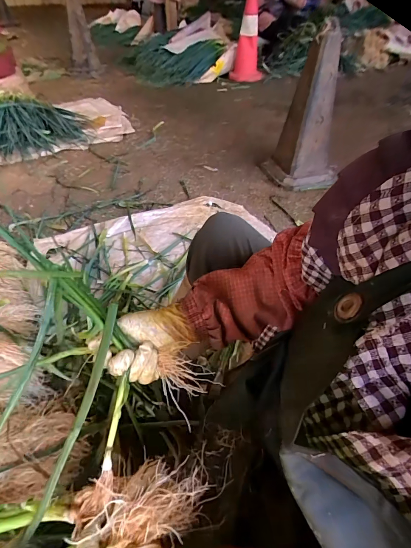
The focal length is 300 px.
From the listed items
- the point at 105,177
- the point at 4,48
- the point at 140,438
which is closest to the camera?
the point at 140,438

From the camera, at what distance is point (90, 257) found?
3.571 ft

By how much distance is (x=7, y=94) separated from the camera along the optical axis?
2.02m

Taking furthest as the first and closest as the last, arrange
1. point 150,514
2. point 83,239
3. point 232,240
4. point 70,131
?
point 70,131
point 83,239
point 232,240
point 150,514

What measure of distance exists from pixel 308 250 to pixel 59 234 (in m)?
1.12

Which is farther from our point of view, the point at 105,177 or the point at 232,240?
the point at 105,177

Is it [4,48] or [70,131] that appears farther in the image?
[4,48]

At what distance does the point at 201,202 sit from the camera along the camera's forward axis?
4.516 feet

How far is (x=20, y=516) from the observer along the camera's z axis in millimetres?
373

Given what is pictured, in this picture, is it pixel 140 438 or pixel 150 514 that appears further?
pixel 140 438

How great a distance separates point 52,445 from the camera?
1.669ft

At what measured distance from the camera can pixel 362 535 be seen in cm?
18.5

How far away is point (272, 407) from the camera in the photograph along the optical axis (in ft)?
1.41

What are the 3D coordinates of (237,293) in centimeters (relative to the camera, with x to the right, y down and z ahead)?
(4.4, 2.6, 40.7)

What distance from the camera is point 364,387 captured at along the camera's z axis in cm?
19.9

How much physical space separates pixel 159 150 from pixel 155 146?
0.07m

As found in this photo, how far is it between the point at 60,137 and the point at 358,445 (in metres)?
2.04

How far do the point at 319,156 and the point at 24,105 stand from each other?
69.16 inches

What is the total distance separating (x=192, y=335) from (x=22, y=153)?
5.826ft

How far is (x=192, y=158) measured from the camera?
1721 mm

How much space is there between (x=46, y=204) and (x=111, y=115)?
1.12m

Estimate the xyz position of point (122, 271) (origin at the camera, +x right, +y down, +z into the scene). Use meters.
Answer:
(-0.283, -0.009, 1.036)

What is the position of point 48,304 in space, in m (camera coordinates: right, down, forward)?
(-0.203, 0.039, 0.392)
